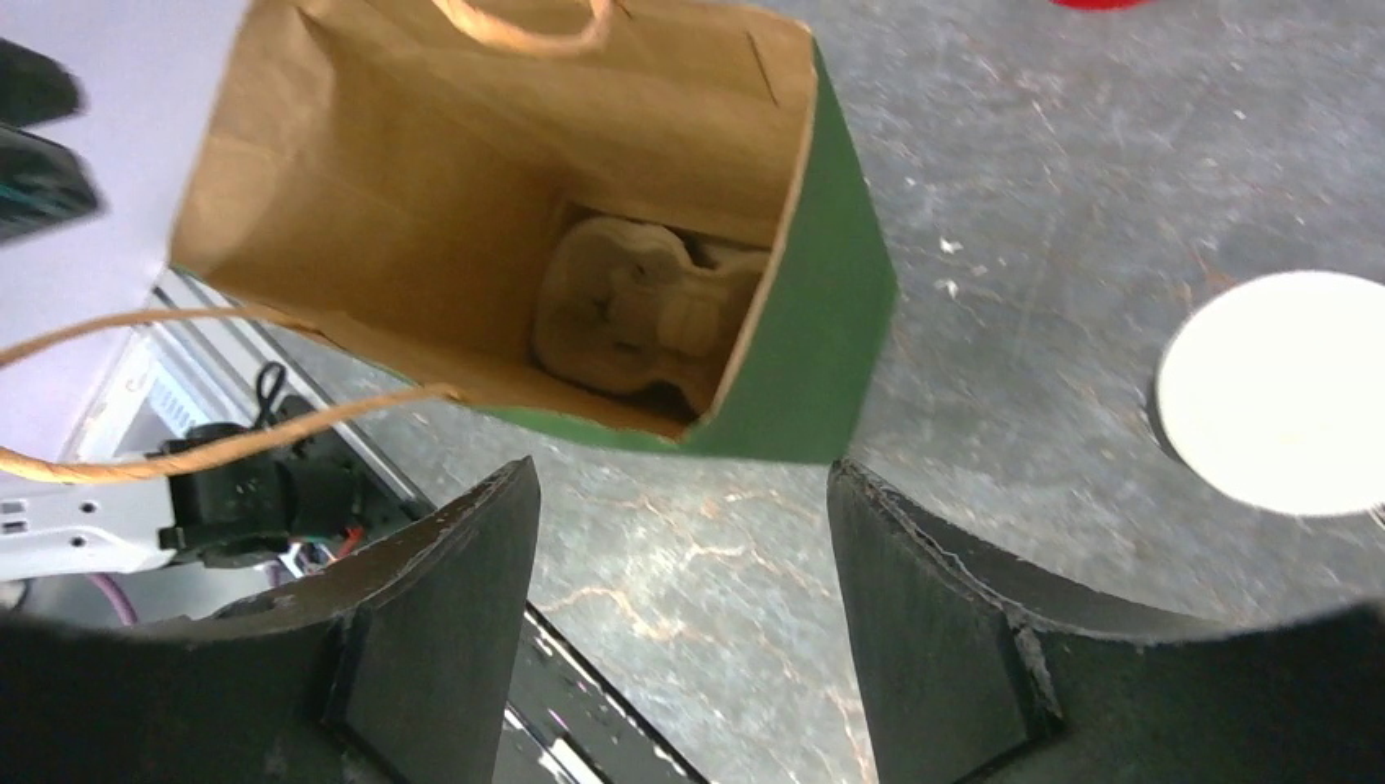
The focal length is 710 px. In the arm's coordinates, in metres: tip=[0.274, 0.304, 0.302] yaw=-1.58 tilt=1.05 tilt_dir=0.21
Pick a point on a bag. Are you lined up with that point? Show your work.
Bag: pixel (420, 146)
Going straight down, the gripper lands at: (861, 478)
Error right in the image ≈ -0.173 m
Error up in the image ≈ 0.152 m
Image right, in the arm's axes = (cos(yaw), sin(yaw)) = (cos(-1.58), sin(-1.58)) = (-0.009, -1.000)
Image up, in the arm's axes = (-sin(yaw), cos(yaw)) = (1.000, -0.009)
Move = error right × image right + error up × image up = -0.173 × (-0.009, -1.000) + 0.152 × (1.000, -0.009) = (0.154, 0.172) m
New position = tip + move = (0.274, 0.304) + (0.154, 0.172) = (0.428, 0.476) m
Distance to move = √(0.154² + 0.172²) = 0.231 m
Lined up (within 0.02 m)? 0.231 ≥ 0.02, so no
